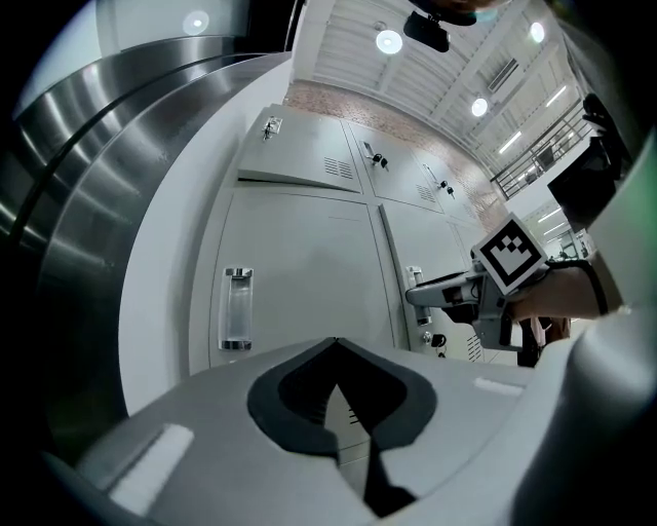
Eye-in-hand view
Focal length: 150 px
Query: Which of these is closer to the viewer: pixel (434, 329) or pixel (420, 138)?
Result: It's pixel (434, 329).
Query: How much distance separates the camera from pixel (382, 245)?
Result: I'd say 284 millimetres.
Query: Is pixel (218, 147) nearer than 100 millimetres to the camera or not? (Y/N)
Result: N
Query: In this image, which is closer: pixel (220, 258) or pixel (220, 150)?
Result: Pixel (220, 258).
